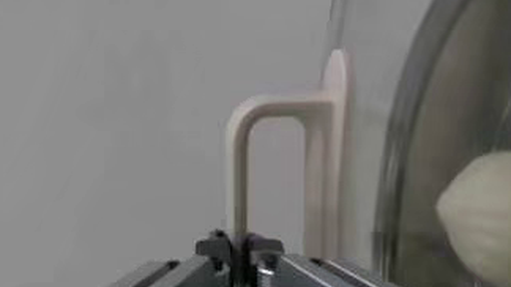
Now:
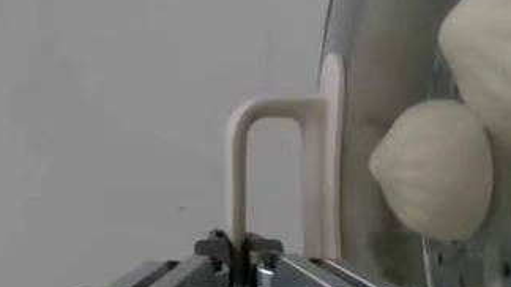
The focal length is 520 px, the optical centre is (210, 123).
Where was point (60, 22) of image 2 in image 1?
[126, 33]
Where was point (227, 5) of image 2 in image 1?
[290, 31]
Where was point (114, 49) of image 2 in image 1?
[176, 63]
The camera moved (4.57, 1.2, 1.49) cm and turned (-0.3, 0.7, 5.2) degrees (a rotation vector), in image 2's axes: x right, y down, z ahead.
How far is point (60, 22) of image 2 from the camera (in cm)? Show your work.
Same point in image 1: (126, 33)
Lens distortion: small
With the camera's turn undone = (126, 33) rotated by (0.3, -0.7, -5.2) degrees = (111, 38)
Disparity in x = 111 − 60 = 51 px
Pixels from centre = 111 − 210 = -99 px
Depth = (focal length × move right − pixels from centre × move ahead) ÷ disparity = (520 × 4.57 − (-99) × 1.49) ÷ 51 = (2376.4 − (-147.51)) ÷ 51 = 2523.91 ÷ 51 = 49.5 cm
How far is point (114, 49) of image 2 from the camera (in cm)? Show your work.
Same point in image 1: (176, 63)
Lens distortion: small
With the camera's turn undone = (176, 63) rotated by (0.3, -0.7, -5.2) degrees = (164, 64)
Disparity in x = 164 − 114 = 50 px
Pixels from centre = 164 − 210 = -46 px
Depth = (focal length × move right − pixels from centre × move ahead) ÷ disparity = (520 × 4.57 − (-46) × 1.49) ÷ 50 = (2376.4 − (-68.54)) ÷ 50 = 2444.94 ÷ 50 = 48.9 cm
